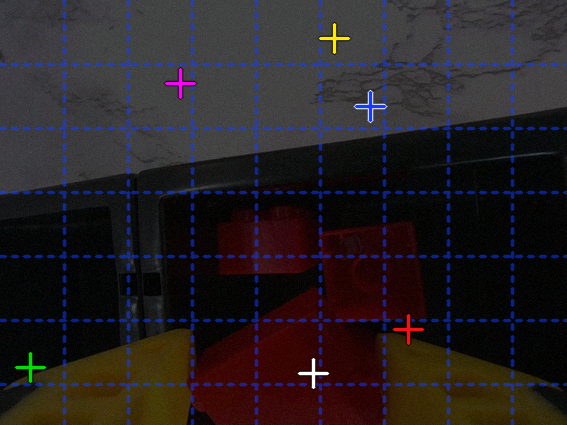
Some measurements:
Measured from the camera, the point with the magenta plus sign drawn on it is 195 millimeters away.
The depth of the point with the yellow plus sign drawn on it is 167 millimeters.
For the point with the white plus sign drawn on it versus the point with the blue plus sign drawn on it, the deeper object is the point with the blue plus sign drawn on it.
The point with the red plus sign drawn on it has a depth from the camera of 153 millimeters.
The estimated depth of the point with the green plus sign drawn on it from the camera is 181 millimeters.
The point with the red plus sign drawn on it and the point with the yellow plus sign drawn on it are 140 millimeters apart.
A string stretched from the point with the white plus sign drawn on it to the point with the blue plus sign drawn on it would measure 123 millimeters.
